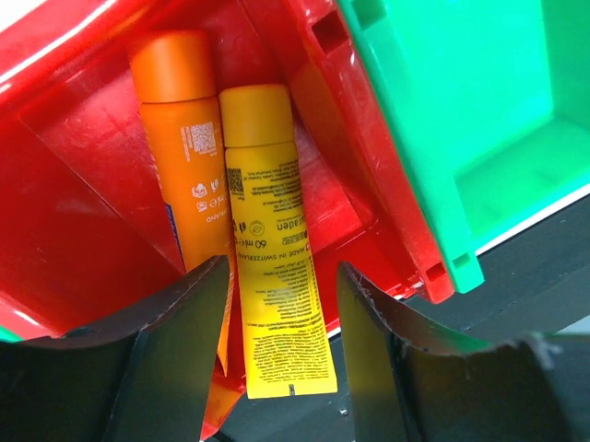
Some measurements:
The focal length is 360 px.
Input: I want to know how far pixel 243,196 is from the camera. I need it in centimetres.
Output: 14.5
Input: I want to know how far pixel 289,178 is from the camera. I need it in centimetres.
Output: 14.6
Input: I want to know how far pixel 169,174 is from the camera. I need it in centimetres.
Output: 13.7
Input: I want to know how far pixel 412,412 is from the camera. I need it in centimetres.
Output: 5.9
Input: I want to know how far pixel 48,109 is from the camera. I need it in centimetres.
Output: 14.0
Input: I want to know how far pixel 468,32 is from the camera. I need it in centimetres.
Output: 16.5
